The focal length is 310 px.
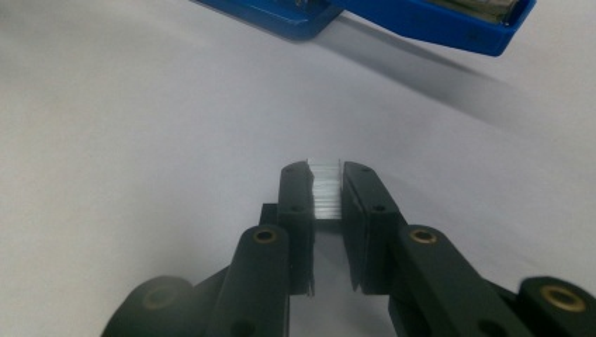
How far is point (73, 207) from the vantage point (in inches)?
4.77

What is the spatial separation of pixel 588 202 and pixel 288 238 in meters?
0.114

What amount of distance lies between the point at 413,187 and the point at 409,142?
0.020 m

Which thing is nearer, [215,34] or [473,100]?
[473,100]

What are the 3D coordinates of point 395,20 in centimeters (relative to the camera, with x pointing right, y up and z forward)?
(4.1, 6.1, 12.6)

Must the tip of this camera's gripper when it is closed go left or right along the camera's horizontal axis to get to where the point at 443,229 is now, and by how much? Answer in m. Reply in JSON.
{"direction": "right", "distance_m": 0.043}

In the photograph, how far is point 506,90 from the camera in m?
0.135

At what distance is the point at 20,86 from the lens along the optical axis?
156 mm

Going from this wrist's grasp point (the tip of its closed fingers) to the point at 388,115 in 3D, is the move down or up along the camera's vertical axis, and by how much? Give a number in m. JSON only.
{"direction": "up", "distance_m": 0.029}

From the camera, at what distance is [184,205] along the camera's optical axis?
0.388 feet

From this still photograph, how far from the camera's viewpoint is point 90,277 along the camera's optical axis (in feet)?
0.353

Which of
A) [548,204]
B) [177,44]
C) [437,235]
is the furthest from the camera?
[177,44]

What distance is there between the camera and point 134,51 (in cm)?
16.4

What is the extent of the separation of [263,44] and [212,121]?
5.3cm

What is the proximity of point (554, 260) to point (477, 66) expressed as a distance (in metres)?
0.089

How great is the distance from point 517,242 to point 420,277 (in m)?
0.072

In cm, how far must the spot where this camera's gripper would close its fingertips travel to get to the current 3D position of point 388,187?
2.6

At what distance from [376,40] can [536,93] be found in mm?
76

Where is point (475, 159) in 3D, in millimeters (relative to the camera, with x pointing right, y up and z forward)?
(70, 3, 120)

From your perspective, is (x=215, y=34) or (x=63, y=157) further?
(x=215, y=34)

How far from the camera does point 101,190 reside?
124 millimetres

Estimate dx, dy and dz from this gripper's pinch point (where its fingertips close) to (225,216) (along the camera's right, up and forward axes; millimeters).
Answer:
(-36, -12, 3)

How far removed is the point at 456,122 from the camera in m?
0.129

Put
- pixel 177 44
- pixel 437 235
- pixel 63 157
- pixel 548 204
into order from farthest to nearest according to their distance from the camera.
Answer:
1. pixel 177 44
2. pixel 63 157
3. pixel 548 204
4. pixel 437 235

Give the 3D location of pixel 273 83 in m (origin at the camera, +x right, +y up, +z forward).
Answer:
(-0.012, 0.040, 0.146)

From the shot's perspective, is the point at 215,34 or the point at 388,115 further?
the point at 215,34

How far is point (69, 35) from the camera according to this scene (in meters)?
0.173
